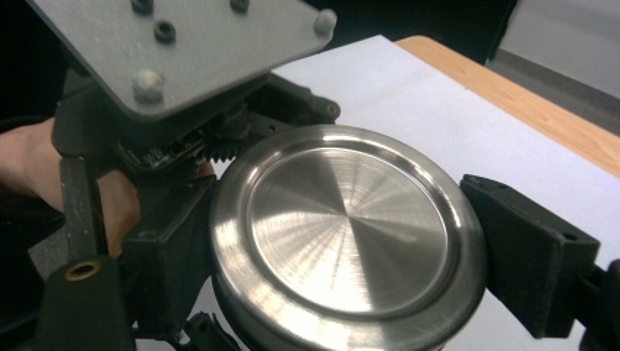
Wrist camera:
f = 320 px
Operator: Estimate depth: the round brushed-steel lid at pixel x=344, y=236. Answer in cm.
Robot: Approximately 7.8 cm.
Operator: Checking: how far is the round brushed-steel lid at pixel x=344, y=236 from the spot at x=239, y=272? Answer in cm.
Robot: Approximately 2.6 cm.
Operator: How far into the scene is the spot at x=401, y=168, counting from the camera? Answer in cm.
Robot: Approximately 9.3 cm.
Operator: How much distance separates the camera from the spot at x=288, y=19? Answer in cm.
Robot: Approximately 8.3 cm.
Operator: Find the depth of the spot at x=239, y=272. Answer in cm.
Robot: Approximately 6.9 cm.
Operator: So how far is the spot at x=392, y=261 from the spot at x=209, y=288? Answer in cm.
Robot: Approximately 22.5 cm.
